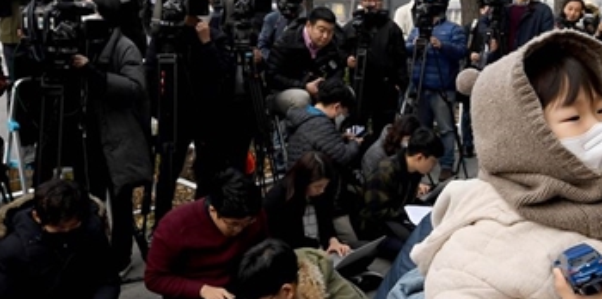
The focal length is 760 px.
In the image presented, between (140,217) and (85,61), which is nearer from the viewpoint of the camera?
(85,61)

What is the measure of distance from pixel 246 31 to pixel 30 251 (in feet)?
7.67

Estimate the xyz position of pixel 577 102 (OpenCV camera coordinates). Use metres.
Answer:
(0.45, -0.08, 1.24)

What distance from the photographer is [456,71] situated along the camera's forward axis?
6876 mm

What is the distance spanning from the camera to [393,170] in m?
4.76

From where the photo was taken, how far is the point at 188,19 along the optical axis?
4450 millimetres

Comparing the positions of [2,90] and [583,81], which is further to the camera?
[2,90]

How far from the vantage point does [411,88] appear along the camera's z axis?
6824 millimetres

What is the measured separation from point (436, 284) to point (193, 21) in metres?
3.58

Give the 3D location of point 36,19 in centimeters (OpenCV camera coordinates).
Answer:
(-129, -64, 371)

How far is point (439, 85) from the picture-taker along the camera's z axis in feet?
22.1

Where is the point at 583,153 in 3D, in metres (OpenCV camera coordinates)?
(0.44, 0.01, 1.17)

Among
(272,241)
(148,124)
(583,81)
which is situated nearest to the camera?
(583,81)

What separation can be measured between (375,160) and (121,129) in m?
1.64

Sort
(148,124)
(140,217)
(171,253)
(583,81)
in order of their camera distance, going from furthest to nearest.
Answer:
(140,217) > (148,124) > (171,253) > (583,81)

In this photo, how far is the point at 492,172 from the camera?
1.20 metres

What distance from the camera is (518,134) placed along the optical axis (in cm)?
114

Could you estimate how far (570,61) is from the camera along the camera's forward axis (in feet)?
4.16

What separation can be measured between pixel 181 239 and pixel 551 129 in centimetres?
267

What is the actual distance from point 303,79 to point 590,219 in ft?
15.6

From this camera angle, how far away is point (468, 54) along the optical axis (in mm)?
7131

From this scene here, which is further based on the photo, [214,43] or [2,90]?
[214,43]

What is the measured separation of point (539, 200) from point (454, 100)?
6.12 metres
